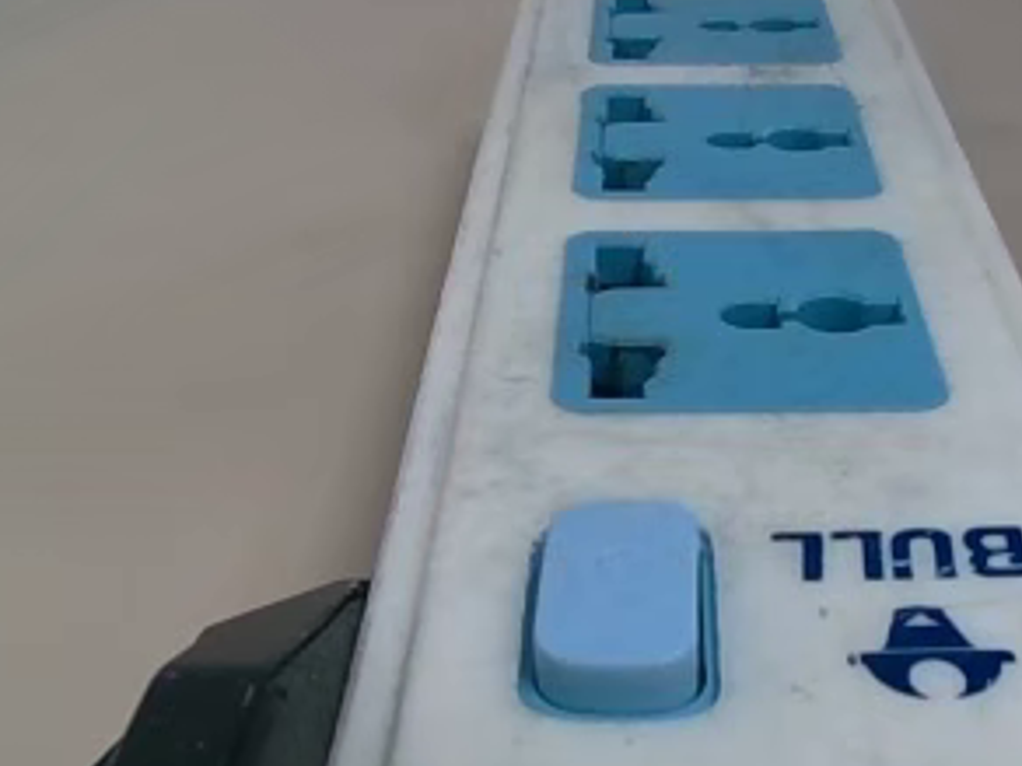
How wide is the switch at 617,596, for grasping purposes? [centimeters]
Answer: 1.1 cm
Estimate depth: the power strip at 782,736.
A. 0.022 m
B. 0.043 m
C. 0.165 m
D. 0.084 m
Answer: D
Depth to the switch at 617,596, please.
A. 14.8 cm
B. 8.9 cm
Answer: B
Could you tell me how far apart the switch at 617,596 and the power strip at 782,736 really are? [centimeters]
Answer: 1.4 cm
